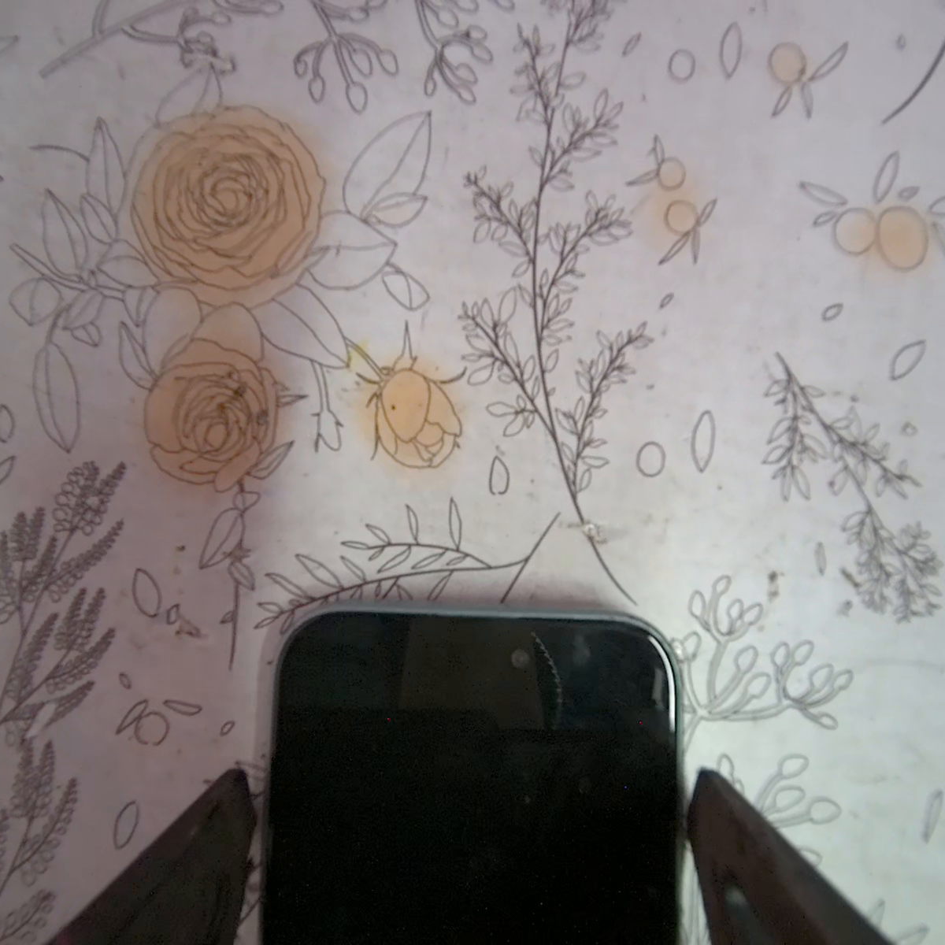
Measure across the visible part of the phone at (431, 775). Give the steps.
Actual size ≈ 7.4 cm
Edge pixels: (268, 775), (680, 775)
Size in pixels = 680 − 268 = 412 px
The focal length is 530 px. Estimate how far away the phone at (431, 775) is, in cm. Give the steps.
Distance from the camera = focal length × actual size / size in pixels = 530 × 7.4 / 412 = 9.5 cm
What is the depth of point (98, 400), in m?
0.10
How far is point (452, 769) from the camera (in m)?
0.09
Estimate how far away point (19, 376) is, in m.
0.10
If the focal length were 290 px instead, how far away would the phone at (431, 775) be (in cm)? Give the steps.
Distance from the camera = focal length × actual size / size in pixels = 290 × 7.4 / 412 = 5.2 cm
